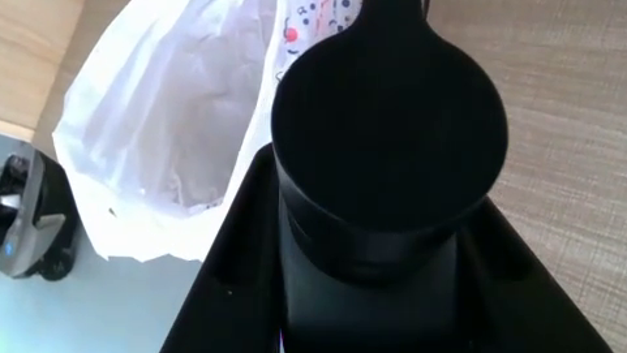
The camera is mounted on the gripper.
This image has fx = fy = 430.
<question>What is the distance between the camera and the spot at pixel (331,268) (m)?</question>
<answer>0.080 metres</answer>
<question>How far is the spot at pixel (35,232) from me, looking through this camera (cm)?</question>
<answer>185.4 centimetres</answer>
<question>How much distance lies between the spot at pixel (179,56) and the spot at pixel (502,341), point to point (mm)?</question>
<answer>452 millimetres</answer>
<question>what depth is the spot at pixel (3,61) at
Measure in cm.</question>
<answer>65.3 centimetres</answer>
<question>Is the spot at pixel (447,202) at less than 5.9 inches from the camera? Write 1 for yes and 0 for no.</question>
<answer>1</answer>
